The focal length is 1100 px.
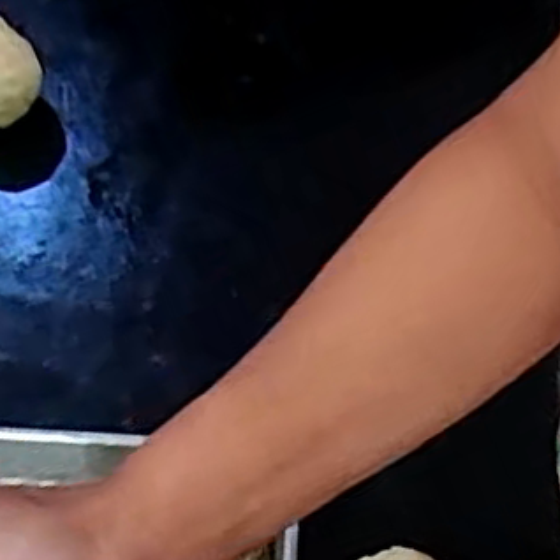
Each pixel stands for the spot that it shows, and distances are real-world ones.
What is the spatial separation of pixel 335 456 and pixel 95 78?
0.54m

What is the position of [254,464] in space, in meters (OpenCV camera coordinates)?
(-0.008, 0.061, 0.358)

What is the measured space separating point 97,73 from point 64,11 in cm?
7.0

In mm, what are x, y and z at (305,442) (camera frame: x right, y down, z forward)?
(9, 55, 364)

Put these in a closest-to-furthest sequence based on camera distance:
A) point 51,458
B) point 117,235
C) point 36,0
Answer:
1. point 51,458
2. point 117,235
3. point 36,0

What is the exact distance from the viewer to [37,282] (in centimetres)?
73.8

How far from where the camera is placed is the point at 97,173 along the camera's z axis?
0.78 m

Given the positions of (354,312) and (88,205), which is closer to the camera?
(354,312)

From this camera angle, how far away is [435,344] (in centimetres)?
38.0

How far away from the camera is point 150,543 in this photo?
34.4 centimetres

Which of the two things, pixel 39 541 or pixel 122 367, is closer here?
pixel 39 541

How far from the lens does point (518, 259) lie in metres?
0.38

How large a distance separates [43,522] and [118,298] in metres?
0.40

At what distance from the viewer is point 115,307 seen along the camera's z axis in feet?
2.37

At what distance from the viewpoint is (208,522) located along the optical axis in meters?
0.35

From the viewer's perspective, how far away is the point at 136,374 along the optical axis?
26.91 inches

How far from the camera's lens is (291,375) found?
0.37 m

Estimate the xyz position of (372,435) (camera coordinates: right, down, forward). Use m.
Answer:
(0.032, 0.054, 0.375)

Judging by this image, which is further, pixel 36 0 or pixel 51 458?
pixel 36 0

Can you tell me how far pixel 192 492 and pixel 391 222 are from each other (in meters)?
0.12

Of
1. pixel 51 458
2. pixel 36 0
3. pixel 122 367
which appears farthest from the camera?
pixel 36 0

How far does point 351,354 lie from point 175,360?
0.33m

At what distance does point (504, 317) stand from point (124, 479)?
143mm
